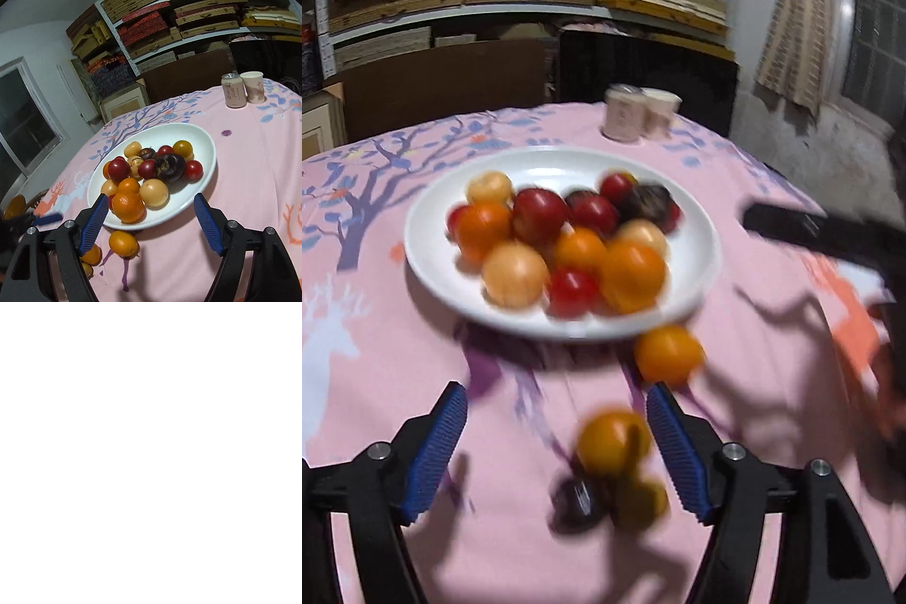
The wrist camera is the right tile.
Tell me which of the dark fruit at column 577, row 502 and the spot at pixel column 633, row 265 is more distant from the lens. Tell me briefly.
The farther one is the spot at pixel column 633, row 265.
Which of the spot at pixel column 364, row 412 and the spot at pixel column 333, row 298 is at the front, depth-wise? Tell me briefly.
the spot at pixel column 364, row 412
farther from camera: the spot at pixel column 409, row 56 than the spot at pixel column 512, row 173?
Yes
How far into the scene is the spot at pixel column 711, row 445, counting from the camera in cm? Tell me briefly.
Depth: 8.3 cm.
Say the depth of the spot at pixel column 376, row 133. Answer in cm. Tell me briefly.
Roughly 89.3 cm.
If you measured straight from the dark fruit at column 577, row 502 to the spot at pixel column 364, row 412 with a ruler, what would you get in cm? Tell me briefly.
The distance is about 13.0 cm.
